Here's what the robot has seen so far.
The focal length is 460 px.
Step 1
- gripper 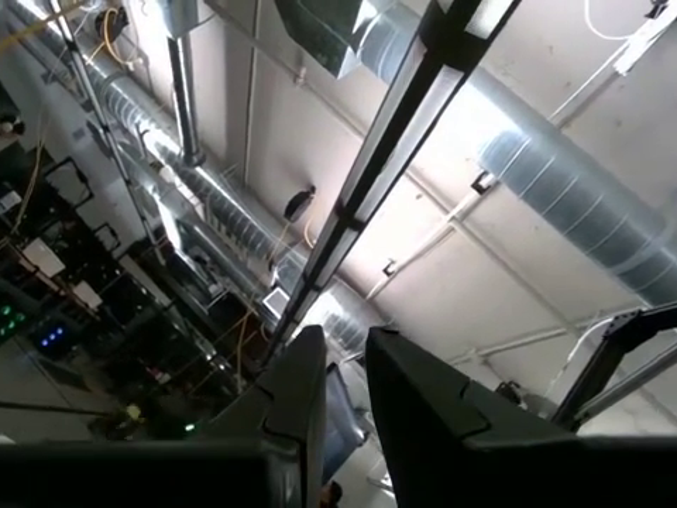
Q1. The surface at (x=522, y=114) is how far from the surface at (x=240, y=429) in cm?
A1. 189

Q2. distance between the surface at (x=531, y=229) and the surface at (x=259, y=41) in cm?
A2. 204

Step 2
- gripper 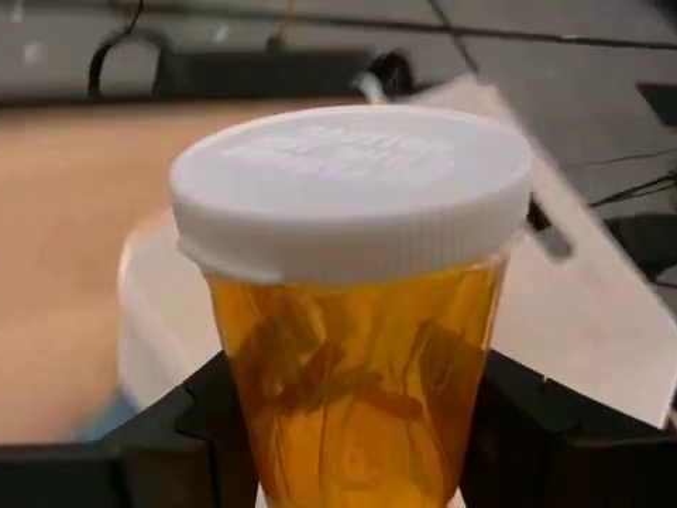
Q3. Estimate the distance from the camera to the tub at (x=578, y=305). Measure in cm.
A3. 45

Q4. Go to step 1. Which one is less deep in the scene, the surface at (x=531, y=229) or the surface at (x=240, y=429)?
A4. surface at (x=240, y=429)

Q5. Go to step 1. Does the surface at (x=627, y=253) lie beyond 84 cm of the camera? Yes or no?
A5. yes

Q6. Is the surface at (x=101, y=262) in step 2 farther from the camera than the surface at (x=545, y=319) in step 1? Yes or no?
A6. no

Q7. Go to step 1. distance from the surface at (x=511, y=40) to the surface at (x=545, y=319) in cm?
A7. 174

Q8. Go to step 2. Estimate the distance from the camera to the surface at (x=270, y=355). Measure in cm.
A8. 7

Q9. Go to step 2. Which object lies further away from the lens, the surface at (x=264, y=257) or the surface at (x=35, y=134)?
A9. surface at (x=35, y=134)

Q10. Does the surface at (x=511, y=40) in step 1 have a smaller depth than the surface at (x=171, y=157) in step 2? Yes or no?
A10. no

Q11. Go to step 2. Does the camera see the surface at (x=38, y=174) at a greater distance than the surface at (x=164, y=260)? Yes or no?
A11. yes

